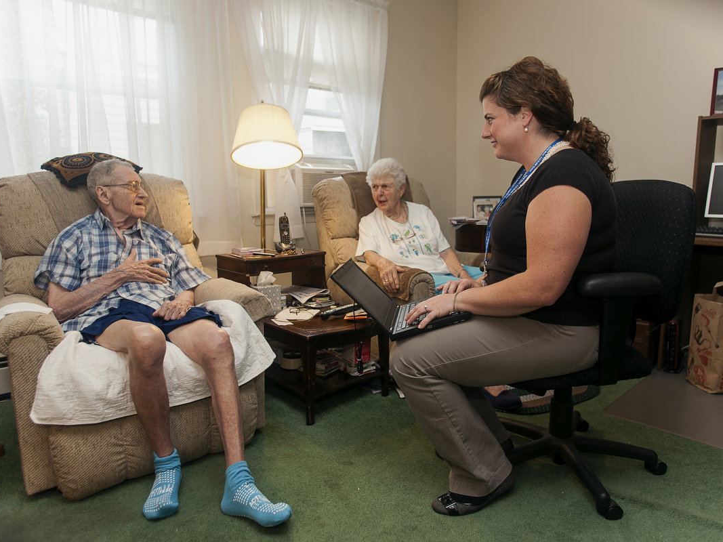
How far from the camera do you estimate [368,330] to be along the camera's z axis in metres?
2.01

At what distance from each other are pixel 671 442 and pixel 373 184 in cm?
175

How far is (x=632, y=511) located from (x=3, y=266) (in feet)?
7.48

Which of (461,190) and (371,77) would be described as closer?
(371,77)

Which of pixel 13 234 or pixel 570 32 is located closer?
pixel 13 234

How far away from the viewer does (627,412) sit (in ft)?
6.33

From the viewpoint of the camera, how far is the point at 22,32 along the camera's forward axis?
2032 mm

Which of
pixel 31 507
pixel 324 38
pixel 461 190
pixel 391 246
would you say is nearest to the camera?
pixel 31 507

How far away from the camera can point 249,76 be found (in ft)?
8.97

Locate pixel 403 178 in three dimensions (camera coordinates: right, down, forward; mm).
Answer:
(232, -510, 2563)

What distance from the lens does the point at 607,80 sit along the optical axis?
2.96m

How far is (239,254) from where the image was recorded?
2402mm

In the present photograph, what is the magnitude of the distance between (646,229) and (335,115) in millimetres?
2302

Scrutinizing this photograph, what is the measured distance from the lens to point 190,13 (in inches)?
96.3

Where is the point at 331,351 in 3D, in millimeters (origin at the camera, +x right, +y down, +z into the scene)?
(-145, 392, 2273)

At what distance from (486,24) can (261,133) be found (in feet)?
7.52

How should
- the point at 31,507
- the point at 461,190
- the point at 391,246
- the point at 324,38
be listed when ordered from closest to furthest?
1. the point at 31,507
2. the point at 391,246
3. the point at 324,38
4. the point at 461,190

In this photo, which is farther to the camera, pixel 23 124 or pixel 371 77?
pixel 371 77

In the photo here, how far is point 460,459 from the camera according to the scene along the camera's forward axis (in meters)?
1.27

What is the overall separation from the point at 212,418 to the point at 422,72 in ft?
10.0

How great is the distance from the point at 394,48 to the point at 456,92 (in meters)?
0.73

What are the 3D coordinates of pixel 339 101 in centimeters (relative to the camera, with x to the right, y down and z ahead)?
(-15, -114, 311)

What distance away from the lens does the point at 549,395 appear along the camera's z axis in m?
2.03
